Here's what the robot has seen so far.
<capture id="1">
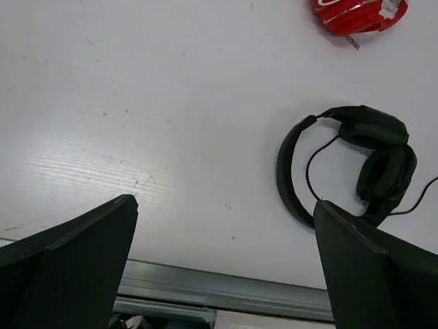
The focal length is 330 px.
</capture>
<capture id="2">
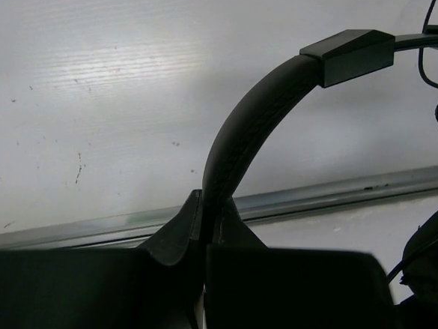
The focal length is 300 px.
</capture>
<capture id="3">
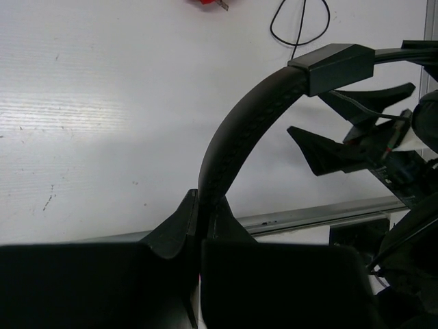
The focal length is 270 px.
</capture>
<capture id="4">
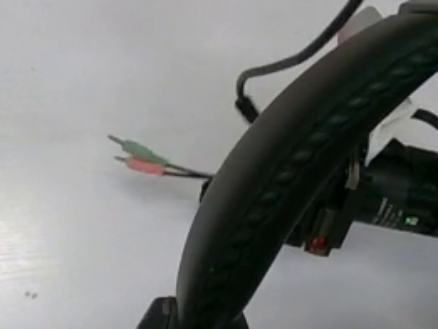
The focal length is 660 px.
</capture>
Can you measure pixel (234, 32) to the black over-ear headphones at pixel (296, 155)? 505 millimetres
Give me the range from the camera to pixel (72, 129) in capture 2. 351 millimetres
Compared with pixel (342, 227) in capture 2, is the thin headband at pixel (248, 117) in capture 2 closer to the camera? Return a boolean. true
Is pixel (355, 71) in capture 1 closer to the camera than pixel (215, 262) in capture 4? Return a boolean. false
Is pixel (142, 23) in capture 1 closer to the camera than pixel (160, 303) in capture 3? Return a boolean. false
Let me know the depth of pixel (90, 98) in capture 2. 342 millimetres
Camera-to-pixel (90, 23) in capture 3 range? 386 millimetres
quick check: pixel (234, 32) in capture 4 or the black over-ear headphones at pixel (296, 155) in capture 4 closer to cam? the black over-ear headphones at pixel (296, 155) in capture 4
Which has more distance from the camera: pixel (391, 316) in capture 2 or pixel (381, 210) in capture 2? pixel (381, 210) in capture 2
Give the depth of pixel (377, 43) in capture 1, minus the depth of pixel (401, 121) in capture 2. 157 millimetres
